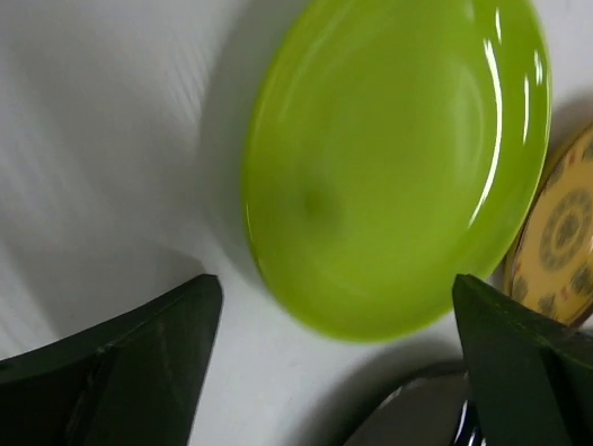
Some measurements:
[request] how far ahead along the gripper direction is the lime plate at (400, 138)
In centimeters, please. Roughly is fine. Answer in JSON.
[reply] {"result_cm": 6}
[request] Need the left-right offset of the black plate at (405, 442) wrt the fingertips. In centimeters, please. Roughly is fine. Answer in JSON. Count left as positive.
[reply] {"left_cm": -4}
